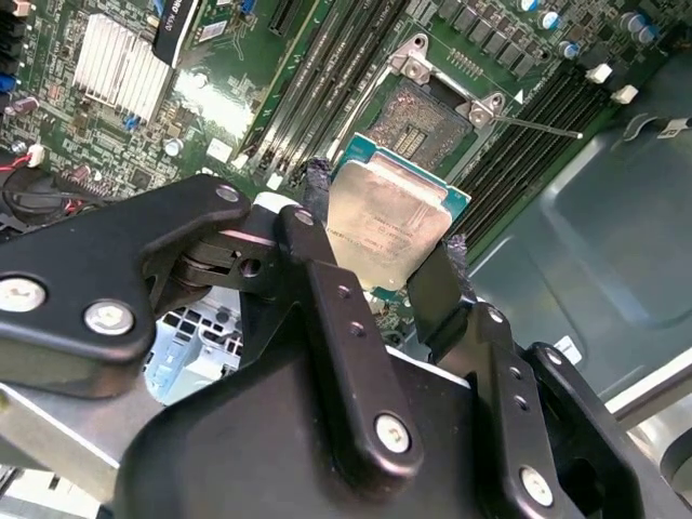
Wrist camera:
### Estimate how far from the lens the spot at (340, 274) is.
A) 177 millimeters
B) 342 millimeters
C) 47 millimeters
D) 91 millimeters
D

### How far is the spot at (384, 480) located from the spot at (66, 167)?
A) 299 millimeters
B) 172 millimeters
C) 519 millimeters
A

### Verify: the spot at (44, 97) has smaller depth from the camera than the spot at (384, 480).
A) No
B) Yes
A

### Tell which is farther away: the spot at (354, 323) or the spot at (66, 167).
A) the spot at (66, 167)
B) the spot at (354, 323)
A

### Let me know the depth of the spot at (412, 109).
A) 52 millimeters
B) 88 millimeters
C) 247 millimeters
D) 147 millimeters
C

### Give me the range from the camera to the spot at (235, 301).
A) 351 millimeters
B) 604 millimeters
C) 119 millimeters
D) 204 millimeters
A

